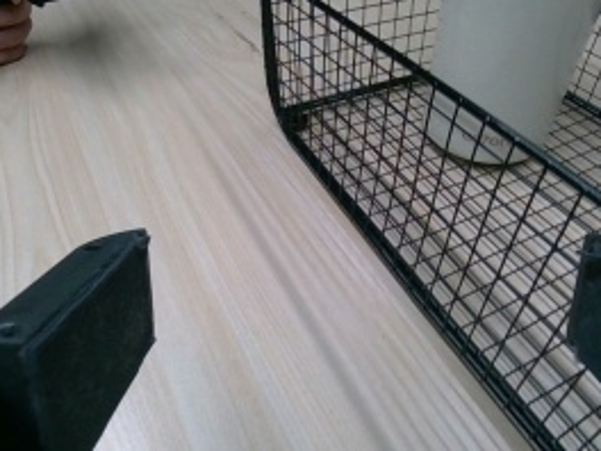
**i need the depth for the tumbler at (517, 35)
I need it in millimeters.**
Its depth is about 236 millimeters.

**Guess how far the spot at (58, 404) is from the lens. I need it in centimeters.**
Around 6.6 centimeters.

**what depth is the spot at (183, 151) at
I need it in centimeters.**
About 31.7 centimeters from the camera.

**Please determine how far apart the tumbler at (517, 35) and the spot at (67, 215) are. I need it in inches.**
10.0 inches

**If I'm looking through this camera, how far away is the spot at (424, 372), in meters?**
It's 0.206 meters away.

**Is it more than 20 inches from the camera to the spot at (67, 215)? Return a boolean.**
False

